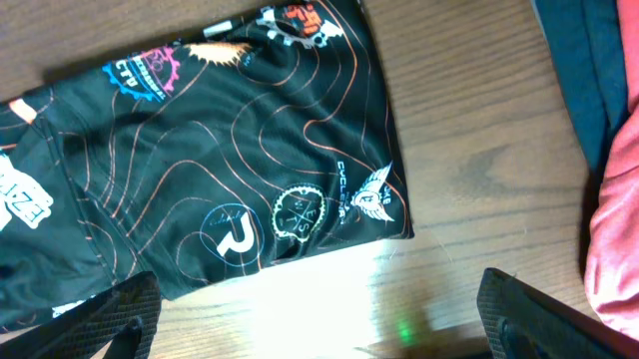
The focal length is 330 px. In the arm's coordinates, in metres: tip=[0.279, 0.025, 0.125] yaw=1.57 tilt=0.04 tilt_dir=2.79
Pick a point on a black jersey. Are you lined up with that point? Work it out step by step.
Black jersey: pixel (203, 168)
Spot straight below the gripper: (314, 159)
Error right in the picture: about -0.073 m
Error up in the picture: about -0.006 m
Picture right, in the arm's axes = (cos(yaw), sin(yaw)) = (cos(1.57), sin(1.57)) = (0.001, 1.000)
Picture up, in the arm's axes = (-sin(yaw), cos(yaw)) = (-1.000, 0.001)
Move = error right * picture right + error up * picture up = -0.073 * (0.001, 1.000) + (-0.006) * (-1.000, 0.001) = (0.006, -0.073) m
New position = tip + move = (0.279, 0.025) + (0.006, -0.073) = (0.285, -0.048) m
Length of the move = sqrt(0.006^2 + (-0.073)^2) = 0.073 m
Lined up (within 0.02 m)? 0.073 >= 0.02, so no
